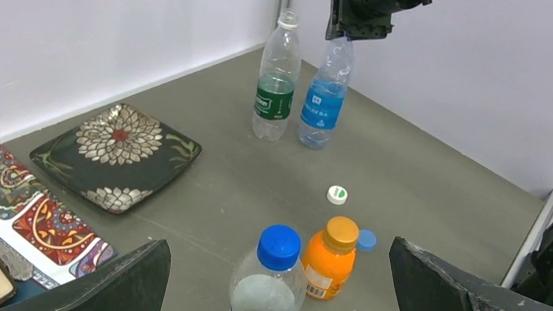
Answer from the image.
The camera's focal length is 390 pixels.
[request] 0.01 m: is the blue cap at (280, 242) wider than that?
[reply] Yes.
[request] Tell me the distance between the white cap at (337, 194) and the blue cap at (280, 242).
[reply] 0.380 m.
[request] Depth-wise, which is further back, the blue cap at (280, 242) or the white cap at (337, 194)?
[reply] The white cap.
